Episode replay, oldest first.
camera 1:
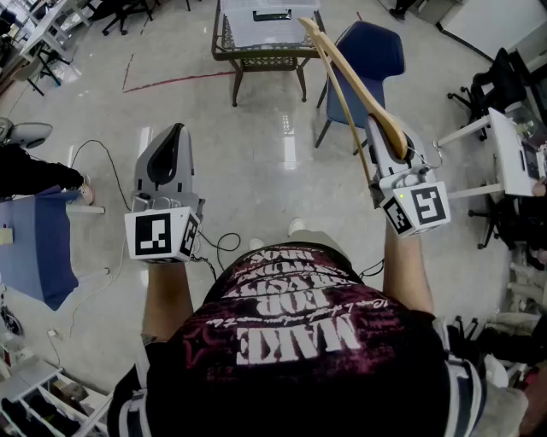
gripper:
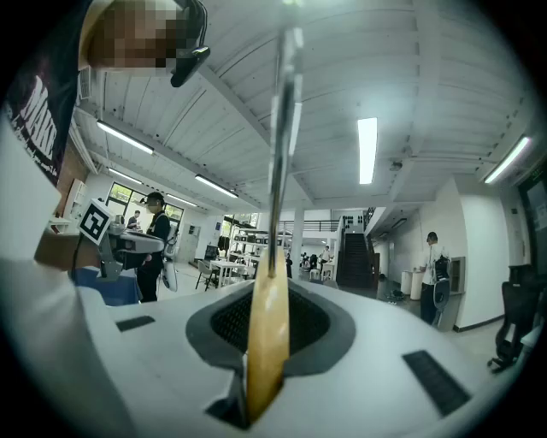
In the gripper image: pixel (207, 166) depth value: 264 centimeters
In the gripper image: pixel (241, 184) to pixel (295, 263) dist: 261 centimeters
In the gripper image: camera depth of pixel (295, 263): 334 centimeters
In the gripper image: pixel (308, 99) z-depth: 110 centimeters
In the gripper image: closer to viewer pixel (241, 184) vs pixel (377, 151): pixel (377, 151)
